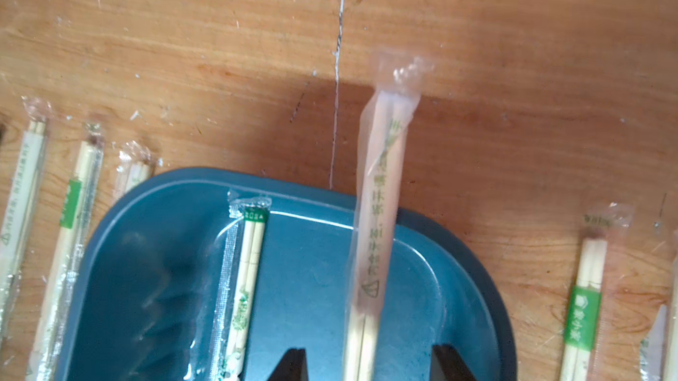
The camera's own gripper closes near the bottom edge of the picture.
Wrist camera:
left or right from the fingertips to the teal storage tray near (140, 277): Left.
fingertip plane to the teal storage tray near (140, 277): 5 cm.
